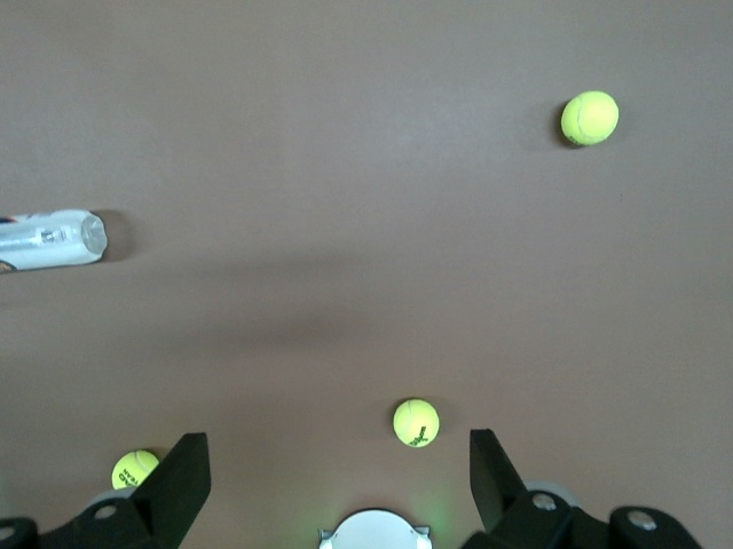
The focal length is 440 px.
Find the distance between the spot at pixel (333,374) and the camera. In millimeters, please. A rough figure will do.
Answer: 690
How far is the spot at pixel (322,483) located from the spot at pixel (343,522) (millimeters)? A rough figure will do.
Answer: 78
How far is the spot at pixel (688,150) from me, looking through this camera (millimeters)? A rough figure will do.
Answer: 612
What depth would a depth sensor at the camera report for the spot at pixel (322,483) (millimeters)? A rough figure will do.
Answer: 734
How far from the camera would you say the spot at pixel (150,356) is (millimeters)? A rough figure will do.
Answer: 686
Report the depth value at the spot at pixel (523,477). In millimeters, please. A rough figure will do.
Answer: 728
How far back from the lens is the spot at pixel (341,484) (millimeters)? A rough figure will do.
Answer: 734
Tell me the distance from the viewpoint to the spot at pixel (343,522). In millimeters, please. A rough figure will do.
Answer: 741
